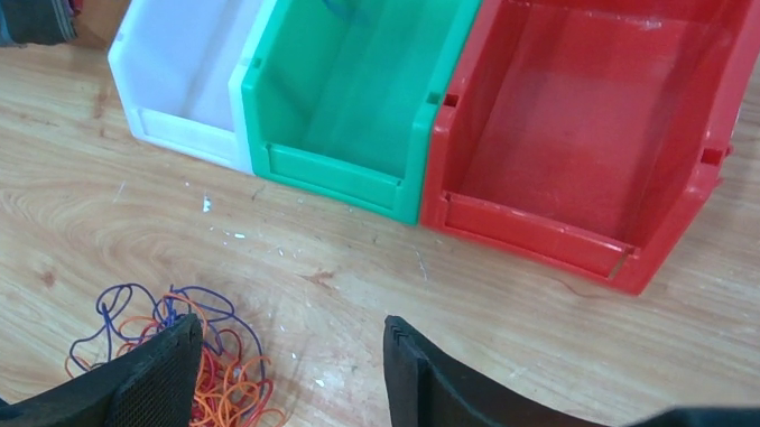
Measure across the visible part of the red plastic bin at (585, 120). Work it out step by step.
Physical span ≈ 12.3 cm
Edge pixels: (457, 65), (727, 154)
Span in pixels = √((727 - 457)² + (154 - 65)²) = 284 px
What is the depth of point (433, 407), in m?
0.088
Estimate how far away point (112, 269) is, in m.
0.409
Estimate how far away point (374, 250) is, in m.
0.327
